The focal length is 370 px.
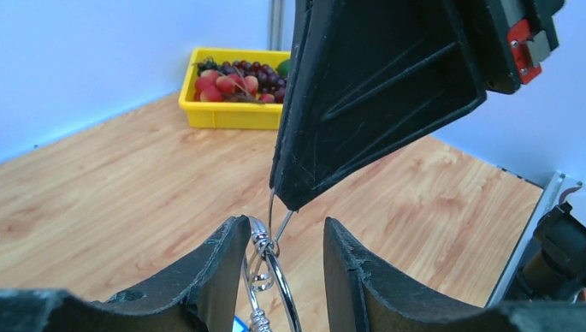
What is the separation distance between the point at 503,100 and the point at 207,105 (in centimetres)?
56.8

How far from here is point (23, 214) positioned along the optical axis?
524mm

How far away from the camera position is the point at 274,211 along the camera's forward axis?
576 millimetres

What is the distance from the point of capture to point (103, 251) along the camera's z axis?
490 millimetres

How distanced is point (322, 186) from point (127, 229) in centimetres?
46.3

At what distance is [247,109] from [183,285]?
62.3 cm

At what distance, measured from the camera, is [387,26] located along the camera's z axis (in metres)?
0.12

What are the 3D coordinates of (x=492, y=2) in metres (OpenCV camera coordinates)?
(0.055, -0.045, 0.104)

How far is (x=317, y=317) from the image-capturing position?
0.45m

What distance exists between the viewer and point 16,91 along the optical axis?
1.968ft

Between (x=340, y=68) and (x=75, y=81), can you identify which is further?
(x=75, y=81)

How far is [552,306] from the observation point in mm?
34

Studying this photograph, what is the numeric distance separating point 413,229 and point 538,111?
359 mm

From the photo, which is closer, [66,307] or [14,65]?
[66,307]

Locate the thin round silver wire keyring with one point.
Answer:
[286, 316]

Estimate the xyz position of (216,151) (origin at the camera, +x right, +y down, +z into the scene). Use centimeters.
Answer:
(-13.9, -2.5, 67.4)

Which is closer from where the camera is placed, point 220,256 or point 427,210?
point 220,256

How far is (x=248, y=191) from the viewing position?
1.978ft
